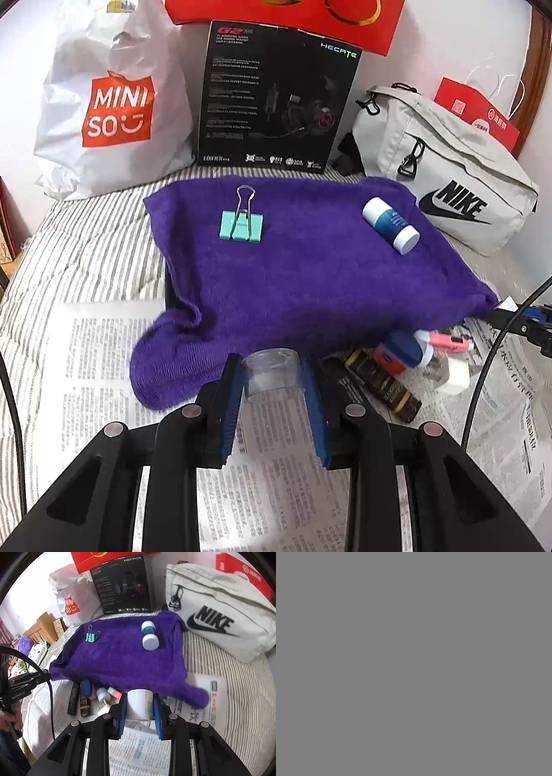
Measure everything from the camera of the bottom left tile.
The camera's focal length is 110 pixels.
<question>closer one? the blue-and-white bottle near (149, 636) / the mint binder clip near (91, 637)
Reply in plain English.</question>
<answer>Of the blue-and-white bottle near (149, 636) and the mint binder clip near (91, 637), the one in front from the camera's view is the blue-and-white bottle.</answer>
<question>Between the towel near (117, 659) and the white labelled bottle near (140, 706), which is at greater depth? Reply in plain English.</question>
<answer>Between the towel near (117, 659) and the white labelled bottle near (140, 706), the more distant from the lens is the towel.</answer>
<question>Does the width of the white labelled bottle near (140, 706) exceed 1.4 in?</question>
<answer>No.</answer>
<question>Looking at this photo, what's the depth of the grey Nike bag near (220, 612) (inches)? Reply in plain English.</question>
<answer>Measured from the camera, the grey Nike bag near (220, 612) is 6.1 in away.</answer>
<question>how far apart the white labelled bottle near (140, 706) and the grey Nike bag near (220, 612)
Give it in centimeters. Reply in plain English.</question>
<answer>The Euclidean distance from the white labelled bottle near (140, 706) to the grey Nike bag near (220, 612) measures 24.5 cm.</answer>
